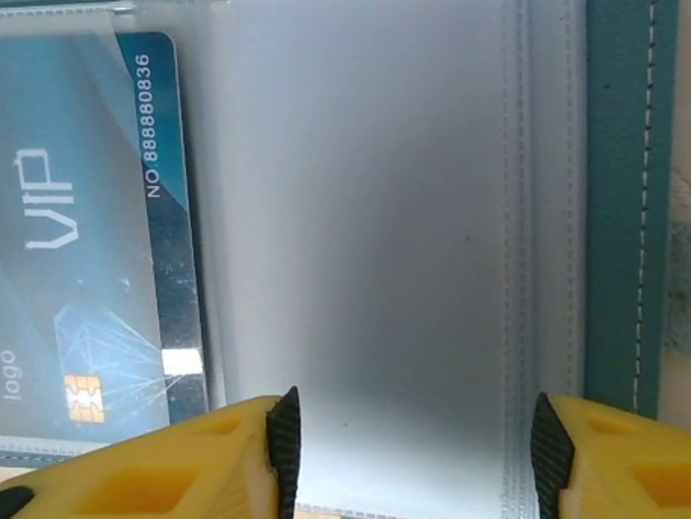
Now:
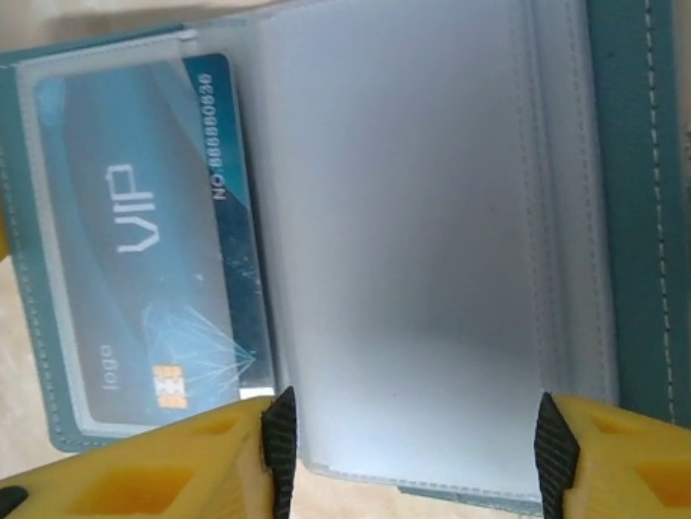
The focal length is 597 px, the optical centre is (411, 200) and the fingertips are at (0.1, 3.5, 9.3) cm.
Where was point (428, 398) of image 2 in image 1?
[383, 429]
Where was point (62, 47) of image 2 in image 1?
out of view
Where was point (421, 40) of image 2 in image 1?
[398, 46]
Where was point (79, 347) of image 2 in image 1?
out of view
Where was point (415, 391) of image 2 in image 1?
[368, 421]
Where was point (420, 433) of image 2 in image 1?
[371, 463]
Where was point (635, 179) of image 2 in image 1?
[620, 220]
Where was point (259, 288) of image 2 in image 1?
[195, 297]
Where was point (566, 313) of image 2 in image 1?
[537, 352]
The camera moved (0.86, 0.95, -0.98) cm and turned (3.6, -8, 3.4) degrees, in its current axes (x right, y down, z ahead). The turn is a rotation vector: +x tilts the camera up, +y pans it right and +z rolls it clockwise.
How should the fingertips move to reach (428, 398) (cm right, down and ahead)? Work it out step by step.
Same point in image 1: (383, 429)
Lens distortion: small
With the camera's turn undone = (383, 429) rotated by (-3.6, 8, -3.4) degrees = (482, 473)
Disparity in y = 473 - 398 = 75 px
Pixels from centre = 473 - 200 = 273 px
Depth = (focal length × move down - pixels from centre × move ahead) / disparity = (597 × 0.95 - 273 × (-0.98)) / 75 = (567.15 - (-267.54)) / 75 = 834.69 / 75 = 11.1 cm
Right of the camera = (x - centre x) × depth / focal length = (428 - 411) × 11.1 / 597 = 0.3 cm
Down from the camera = (y - centre y) × depth / focal length = (398 - 200) × 11.1 / 597 = 3.7 cm
Offset = (right, down, depth) - fingertips = (0.3, 3.7, 11.1) - (0.1, 3.5, 9.3) = (0.2, 0.2, 1.8) cm
Between the fingers? no
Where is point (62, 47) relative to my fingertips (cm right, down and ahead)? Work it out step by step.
Same point in image 1: out of view, so can't triangulate
Estimated depth ≈ 13.7 cm
Right of the camera = (x - centre x) × depth / focal length = (62 - 411) × 13.7 / 597 = -8.0 cm
Down from the camera = (y - centre y) × depth / focal length = (47 - 200) × 13.7 / 597 = -3.5 cm
Offset = (right, down, depth) - fingertips = (-8.0, -3.5, 13.7) - (0.1, 3.5, 9.3) = (-8.1, -7.0, 4.4) cm
Between the fingers? no
